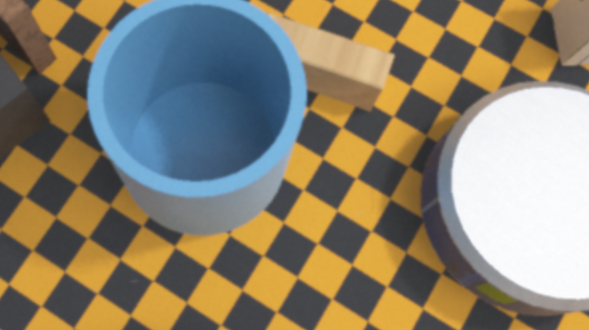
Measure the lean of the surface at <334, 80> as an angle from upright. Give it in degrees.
1
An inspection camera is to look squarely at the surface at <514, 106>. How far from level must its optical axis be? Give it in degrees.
90
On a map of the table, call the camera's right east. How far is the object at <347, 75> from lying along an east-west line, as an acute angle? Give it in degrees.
19
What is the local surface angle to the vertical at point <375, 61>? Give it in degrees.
90
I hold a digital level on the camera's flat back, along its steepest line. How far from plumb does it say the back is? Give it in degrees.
75
